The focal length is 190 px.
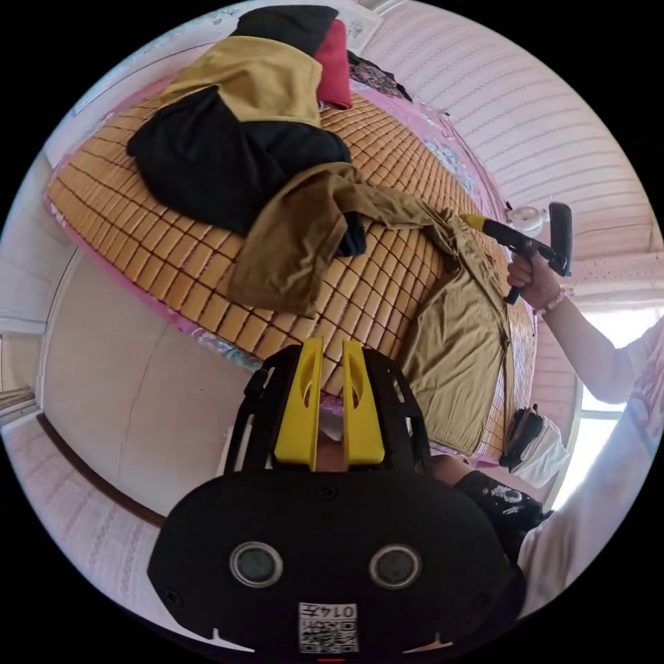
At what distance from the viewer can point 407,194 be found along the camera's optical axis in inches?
12.52

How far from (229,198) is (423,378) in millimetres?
373

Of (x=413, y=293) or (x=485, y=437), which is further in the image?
(x=485, y=437)

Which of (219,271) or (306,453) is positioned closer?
(306,453)

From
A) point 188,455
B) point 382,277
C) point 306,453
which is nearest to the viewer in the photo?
point 306,453

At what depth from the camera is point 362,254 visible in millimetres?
250

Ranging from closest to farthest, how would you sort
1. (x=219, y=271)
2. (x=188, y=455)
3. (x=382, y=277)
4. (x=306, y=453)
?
1. (x=306, y=453)
2. (x=219, y=271)
3. (x=382, y=277)
4. (x=188, y=455)

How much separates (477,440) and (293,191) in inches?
27.51

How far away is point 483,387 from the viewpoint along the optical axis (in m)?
0.422

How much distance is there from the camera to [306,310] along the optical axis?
0.716 ft

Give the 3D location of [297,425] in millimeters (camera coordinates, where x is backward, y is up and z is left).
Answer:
(-70, -33, 14)

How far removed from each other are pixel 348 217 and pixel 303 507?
285mm

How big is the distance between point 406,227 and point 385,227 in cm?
5.2

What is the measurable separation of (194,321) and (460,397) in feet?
1.593

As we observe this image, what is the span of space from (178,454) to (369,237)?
91.1 centimetres

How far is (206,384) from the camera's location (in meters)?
0.604

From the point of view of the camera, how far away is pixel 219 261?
0.182m

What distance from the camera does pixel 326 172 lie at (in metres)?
0.207

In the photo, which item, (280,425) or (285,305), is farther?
(285,305)

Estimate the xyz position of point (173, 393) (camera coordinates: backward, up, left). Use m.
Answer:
(-0.539, -0.195, 0.575)

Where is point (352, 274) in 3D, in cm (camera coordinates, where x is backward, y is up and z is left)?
(-25.2, 8.7, -2.5)

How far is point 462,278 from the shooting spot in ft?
1.305

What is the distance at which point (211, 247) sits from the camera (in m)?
0.178
